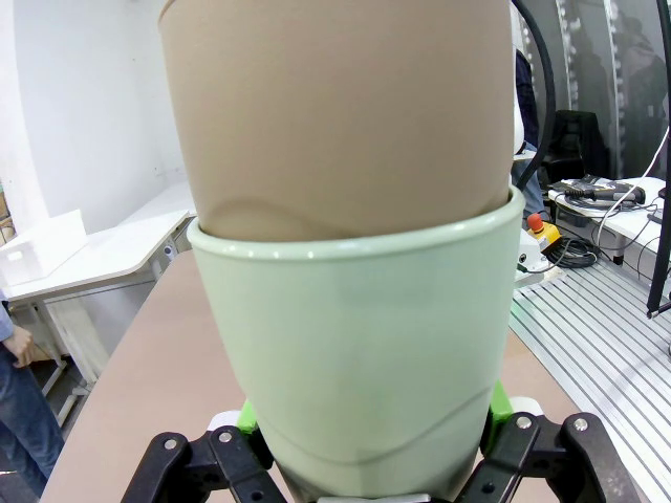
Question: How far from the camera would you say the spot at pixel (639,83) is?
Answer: The depth is 2.134 meters.

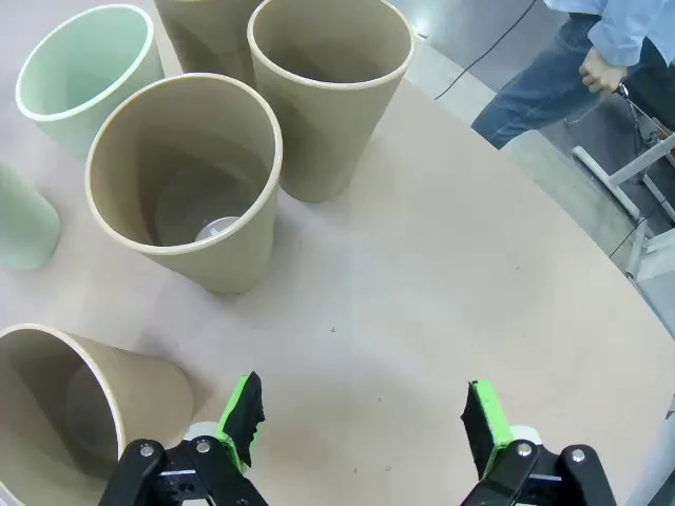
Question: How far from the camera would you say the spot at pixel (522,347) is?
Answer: The depth is 0.310 meters.

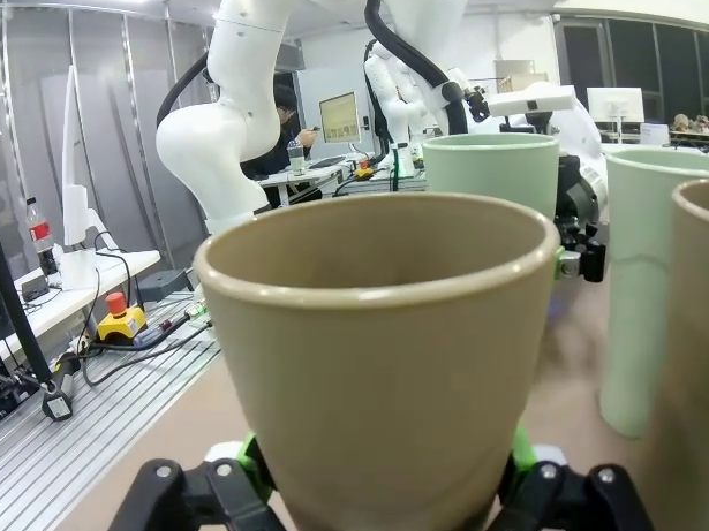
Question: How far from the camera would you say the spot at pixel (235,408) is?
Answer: The depth is 0.302 meters.

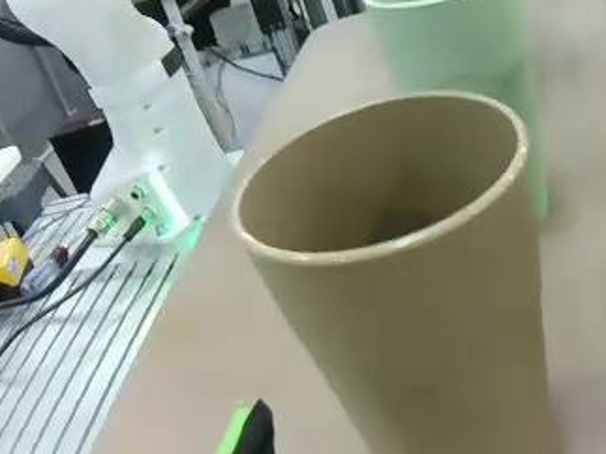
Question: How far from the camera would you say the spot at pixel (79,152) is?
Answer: The depth is 2.430 meters.

